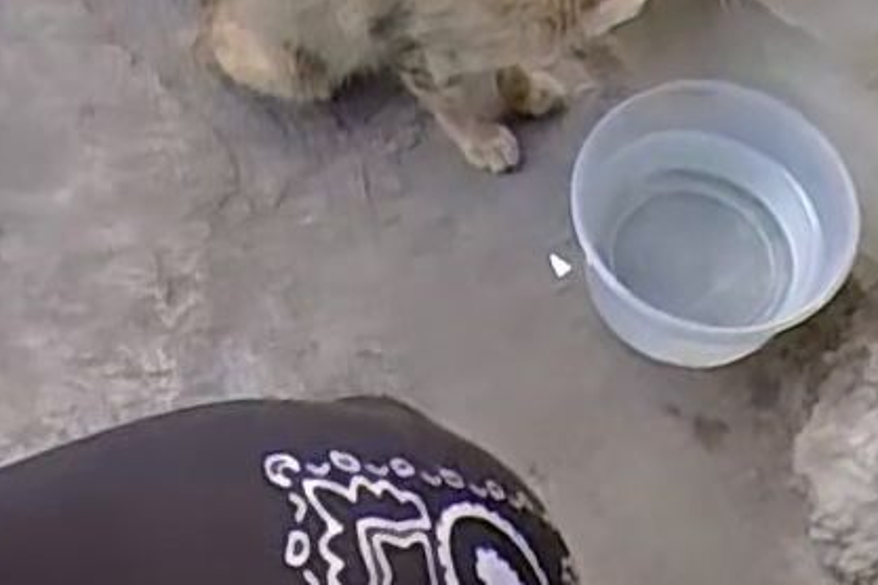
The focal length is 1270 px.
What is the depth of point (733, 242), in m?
0.643
